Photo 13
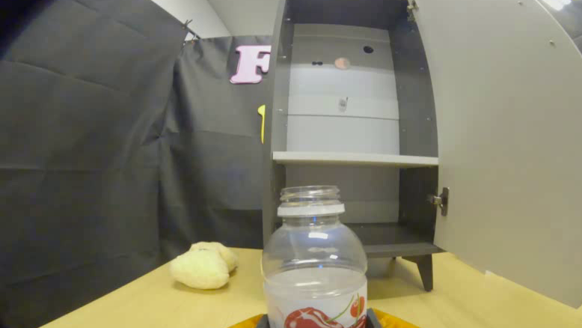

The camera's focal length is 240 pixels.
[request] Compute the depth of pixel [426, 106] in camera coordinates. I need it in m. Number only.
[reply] 0.515
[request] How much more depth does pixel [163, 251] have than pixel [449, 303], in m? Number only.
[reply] 0.747
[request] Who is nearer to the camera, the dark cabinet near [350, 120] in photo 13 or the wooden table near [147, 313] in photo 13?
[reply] wooden table
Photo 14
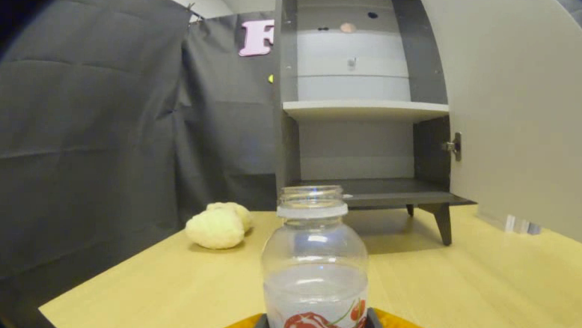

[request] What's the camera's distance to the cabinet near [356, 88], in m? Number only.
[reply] 0.719
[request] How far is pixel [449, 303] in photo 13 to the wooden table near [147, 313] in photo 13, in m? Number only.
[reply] 0.620
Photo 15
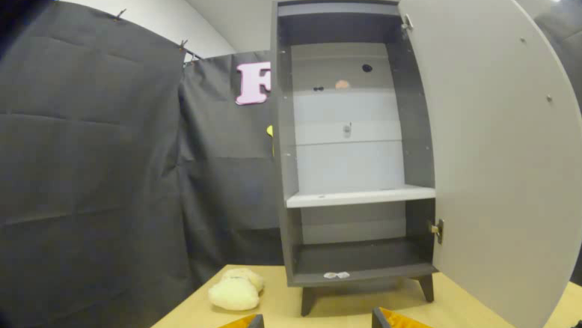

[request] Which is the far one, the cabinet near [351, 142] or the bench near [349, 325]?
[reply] cabinet
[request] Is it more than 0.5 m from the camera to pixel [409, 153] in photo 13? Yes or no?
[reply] Yes
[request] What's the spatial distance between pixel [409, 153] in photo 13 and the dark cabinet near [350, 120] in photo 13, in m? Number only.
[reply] 0.235
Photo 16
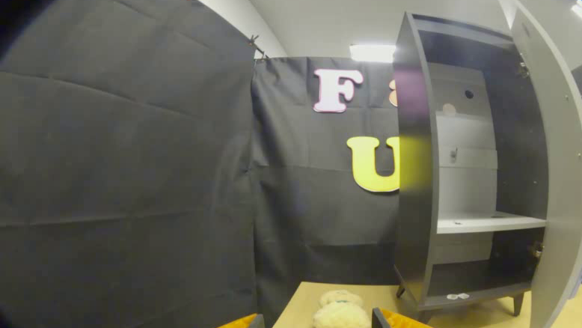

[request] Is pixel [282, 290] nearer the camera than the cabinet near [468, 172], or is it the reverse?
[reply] cabinet near [468, 172]
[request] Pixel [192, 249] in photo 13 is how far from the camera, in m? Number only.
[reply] 0.580
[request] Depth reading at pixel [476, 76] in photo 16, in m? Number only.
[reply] 0.669
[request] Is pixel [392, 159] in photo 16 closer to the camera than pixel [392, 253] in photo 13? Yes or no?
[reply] No
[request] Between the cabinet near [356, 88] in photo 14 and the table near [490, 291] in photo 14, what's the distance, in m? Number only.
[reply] 0.714
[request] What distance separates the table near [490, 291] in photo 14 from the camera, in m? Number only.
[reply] 0.230
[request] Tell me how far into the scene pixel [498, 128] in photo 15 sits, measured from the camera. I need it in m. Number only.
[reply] 0.267
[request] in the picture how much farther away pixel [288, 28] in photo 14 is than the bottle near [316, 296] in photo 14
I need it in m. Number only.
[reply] 0.425
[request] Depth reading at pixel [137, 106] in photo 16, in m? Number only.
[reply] 0.649
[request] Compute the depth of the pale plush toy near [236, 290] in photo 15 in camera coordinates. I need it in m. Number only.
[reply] 0.578
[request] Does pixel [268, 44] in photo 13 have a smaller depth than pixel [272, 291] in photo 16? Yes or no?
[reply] No
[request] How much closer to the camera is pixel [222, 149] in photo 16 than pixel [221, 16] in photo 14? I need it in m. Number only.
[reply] 0.222
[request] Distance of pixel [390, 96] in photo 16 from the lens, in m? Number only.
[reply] 1.336
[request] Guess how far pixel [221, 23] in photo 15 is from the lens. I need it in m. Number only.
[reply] 2.832
